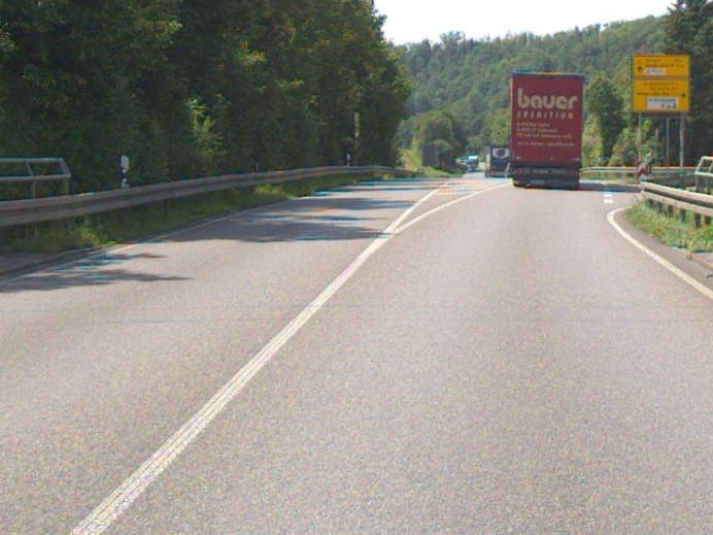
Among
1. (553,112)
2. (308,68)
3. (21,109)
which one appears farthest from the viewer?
(308,68)

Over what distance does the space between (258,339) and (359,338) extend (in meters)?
0.79

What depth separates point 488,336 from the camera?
1327 cm

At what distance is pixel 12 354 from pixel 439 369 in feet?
10.9

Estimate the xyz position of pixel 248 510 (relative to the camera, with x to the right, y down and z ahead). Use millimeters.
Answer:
(-441, 957, 7070)

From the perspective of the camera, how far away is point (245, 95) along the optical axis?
5531cm

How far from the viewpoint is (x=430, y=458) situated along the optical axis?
27.3ft

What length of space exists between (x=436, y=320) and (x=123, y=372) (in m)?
3.87

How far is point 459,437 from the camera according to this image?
8.96 m

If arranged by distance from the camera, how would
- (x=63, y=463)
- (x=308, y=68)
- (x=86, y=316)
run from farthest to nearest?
(x=308, y=68)
(x=86, y=316)
(x=63, y=463)

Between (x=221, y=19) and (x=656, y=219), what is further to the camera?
(x=221, y=19)

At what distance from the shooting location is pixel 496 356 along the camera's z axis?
39.6ft

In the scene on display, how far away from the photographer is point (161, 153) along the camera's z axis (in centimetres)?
4090

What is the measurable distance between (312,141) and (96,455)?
66503mm

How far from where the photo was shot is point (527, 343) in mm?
12848

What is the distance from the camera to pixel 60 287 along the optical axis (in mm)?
18599

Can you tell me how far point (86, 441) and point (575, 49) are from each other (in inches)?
1973

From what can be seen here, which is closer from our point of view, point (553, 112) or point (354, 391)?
point (354, 391)

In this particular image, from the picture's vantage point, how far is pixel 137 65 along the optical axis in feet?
115

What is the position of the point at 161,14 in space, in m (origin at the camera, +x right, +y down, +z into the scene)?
(-4.31, -5.33, 37.09)

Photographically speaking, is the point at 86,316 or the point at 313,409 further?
the point at 86,316

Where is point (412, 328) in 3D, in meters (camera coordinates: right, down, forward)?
(0.47, 0.48, 13.97)

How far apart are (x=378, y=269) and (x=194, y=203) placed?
57.9 feet
